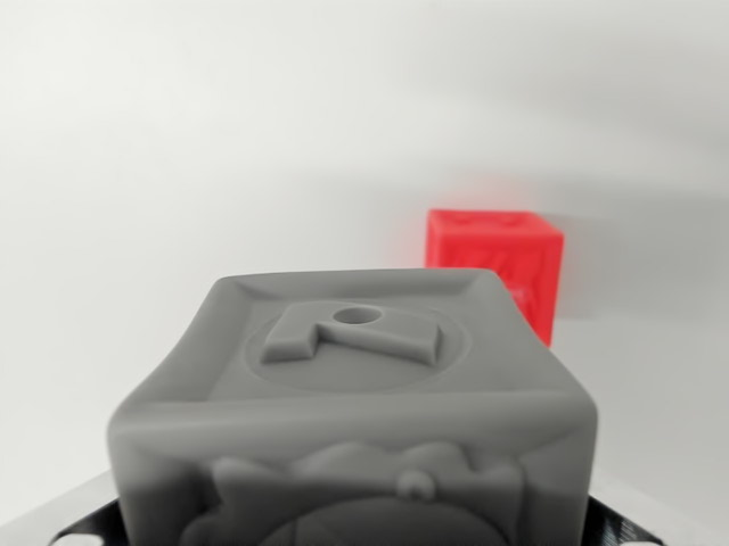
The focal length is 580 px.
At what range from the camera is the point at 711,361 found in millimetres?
316

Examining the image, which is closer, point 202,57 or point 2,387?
point 202,57

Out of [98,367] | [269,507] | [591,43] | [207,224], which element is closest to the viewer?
[269,507]

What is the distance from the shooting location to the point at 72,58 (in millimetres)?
275

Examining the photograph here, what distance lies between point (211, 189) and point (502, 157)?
0.15 m

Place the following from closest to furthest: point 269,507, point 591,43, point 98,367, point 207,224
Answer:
point 269,507
point 591,43
point 207,224
point 98,367

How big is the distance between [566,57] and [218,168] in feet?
0.58

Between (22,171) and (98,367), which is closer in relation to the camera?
(22,171)

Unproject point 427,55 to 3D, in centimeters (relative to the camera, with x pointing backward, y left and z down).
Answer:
(-27.3, -2.6, -10.4)

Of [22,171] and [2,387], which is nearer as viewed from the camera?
[22,171]

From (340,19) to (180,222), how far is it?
0.417 feet

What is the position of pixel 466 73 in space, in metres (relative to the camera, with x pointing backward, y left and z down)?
(-0.275, -0.044, -0.096)

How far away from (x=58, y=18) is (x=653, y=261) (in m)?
0.31

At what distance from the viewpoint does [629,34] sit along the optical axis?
27.0 cm

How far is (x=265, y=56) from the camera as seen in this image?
27.4 cm

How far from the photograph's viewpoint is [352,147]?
0.29 meters

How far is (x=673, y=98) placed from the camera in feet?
0.91

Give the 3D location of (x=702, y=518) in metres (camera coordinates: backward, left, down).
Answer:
(-0.345, -0.196, 0.145)

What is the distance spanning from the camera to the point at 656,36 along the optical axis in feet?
0.88

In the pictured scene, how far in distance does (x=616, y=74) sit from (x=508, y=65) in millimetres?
51

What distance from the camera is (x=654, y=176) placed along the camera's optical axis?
0.946 ft

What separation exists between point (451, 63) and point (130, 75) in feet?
0.50

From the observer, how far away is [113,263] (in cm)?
30.4
